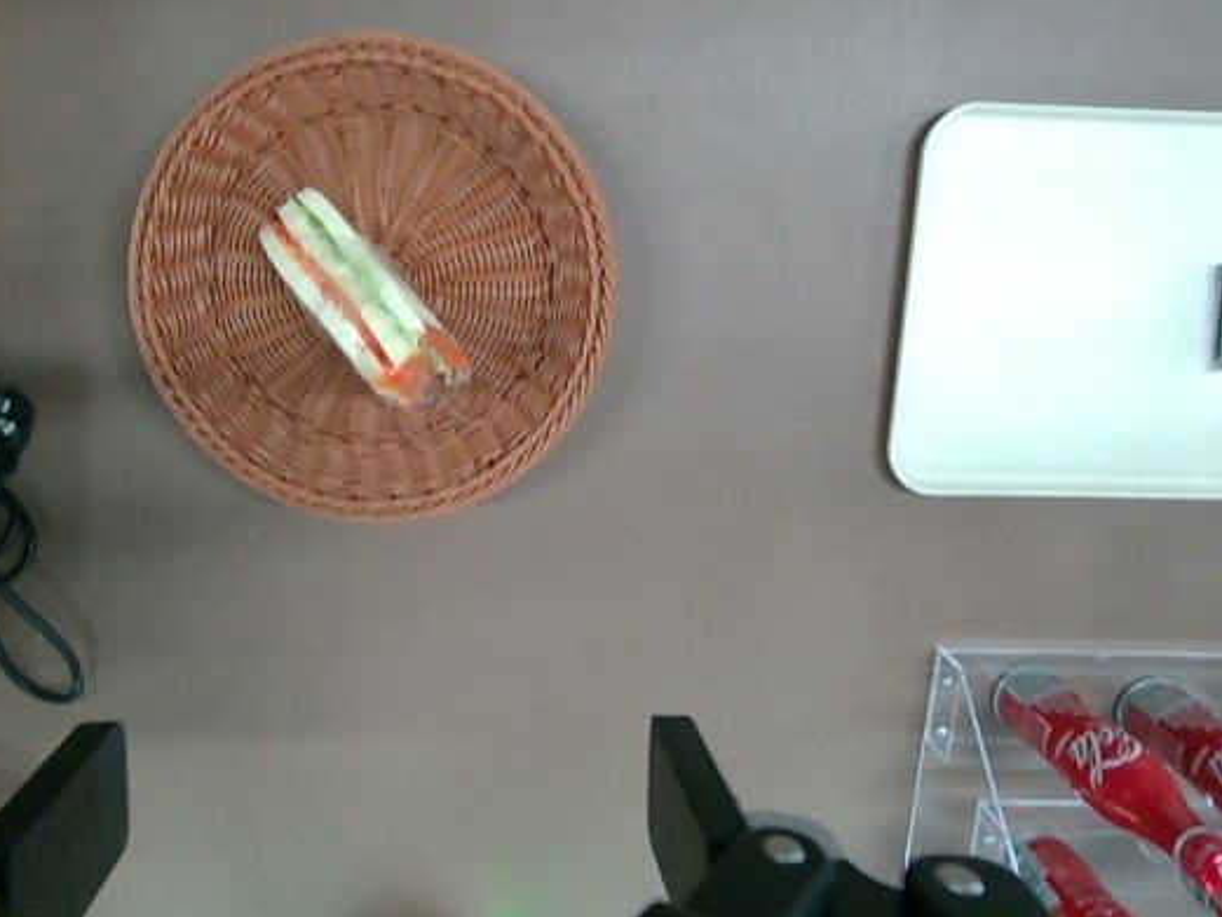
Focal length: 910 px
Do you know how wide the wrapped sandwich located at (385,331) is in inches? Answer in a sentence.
The wrapped sandwich located at (385,331) is roughly 2.0 inches across.
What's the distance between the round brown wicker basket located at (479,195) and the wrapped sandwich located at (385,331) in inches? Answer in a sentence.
The vector from the round brown wicker basket located at (479,195) to the wrapped sandwich located at (385,331) has a length of 5.2 inches.
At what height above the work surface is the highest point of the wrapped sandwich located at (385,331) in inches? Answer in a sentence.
The top of the wrapped sandwich located at (385,331) is 4.9 inches above the work surface.
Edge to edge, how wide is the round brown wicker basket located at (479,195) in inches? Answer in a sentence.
To fit around the round brown wicker basket located at (479,195), the fingers should spread 11.4 inches.
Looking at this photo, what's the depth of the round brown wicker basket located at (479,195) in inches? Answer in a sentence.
Judging by eye, the round brown wicker basket located at (479,195) is 22.7 inches from the camera.
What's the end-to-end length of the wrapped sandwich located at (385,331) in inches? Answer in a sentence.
The estimate for the length of the wrapped sandwich located at (385,331) is 5.9 inches.
